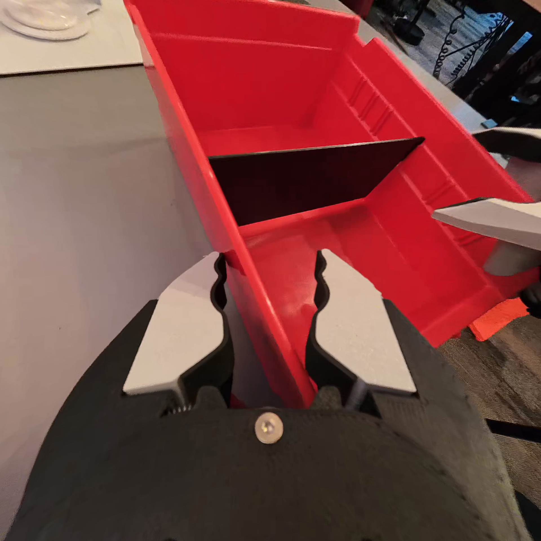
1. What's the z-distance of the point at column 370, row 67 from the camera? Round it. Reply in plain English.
Around 0.22 metres.
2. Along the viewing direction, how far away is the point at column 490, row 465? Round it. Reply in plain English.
Looks like 0.05 metres.
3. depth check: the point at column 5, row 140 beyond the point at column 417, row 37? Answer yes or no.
No.
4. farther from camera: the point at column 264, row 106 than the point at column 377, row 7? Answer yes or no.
No.
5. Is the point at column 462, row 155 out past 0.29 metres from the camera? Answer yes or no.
No.
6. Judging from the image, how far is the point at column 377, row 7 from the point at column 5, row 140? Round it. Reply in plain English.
~4.47 metres
